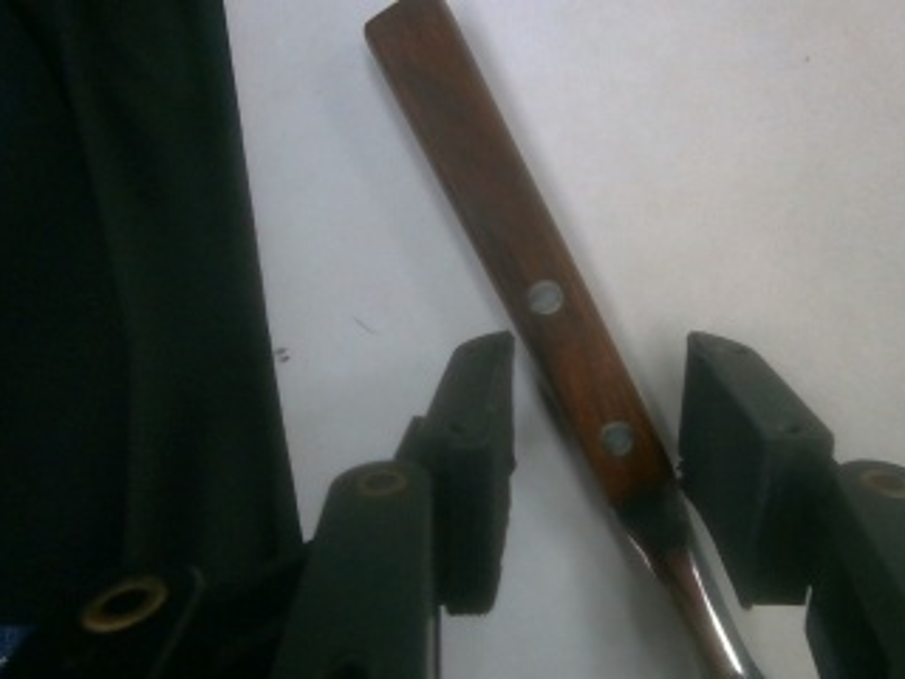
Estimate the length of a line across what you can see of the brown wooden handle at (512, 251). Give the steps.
Actual size ≈ 1.4 cm
Opposite edges: (486, 265), (556, 229)
Apparent size = √((556 - 486)² + (265 - 229)²) = 79 px
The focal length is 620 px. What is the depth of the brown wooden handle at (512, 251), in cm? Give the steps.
Distance = focal length · actual size / apparent size = 620 · 1.4 / 79 = 11.0 cm
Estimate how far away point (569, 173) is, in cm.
11.8
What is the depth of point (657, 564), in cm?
10.4
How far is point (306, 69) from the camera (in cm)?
12.2
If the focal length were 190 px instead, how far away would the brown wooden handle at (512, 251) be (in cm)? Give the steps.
Distance = focal length · actual size / apparent size = 190 · 1.4 / 79 = 3.4 cm
